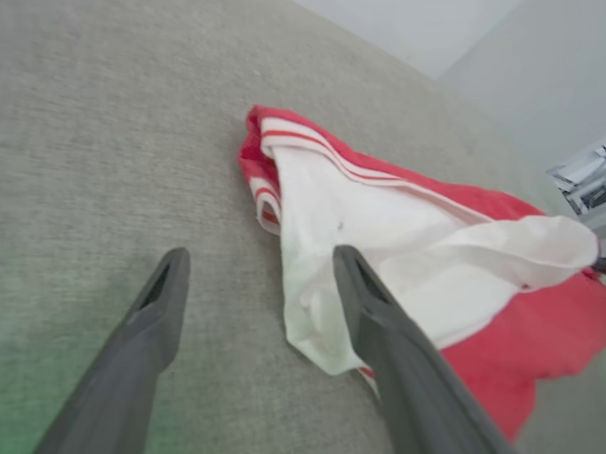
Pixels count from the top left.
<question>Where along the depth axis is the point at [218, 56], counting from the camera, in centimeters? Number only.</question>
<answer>19.1</answer>
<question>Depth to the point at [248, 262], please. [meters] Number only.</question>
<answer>0.142</answer>
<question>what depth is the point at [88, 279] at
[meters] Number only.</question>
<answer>0.106</answer>
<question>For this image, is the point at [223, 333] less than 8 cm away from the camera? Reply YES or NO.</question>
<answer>NO</answer>
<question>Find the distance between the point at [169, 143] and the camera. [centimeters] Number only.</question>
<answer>14.3</answer>
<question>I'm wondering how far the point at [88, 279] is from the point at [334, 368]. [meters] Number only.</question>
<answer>0.089</answer>
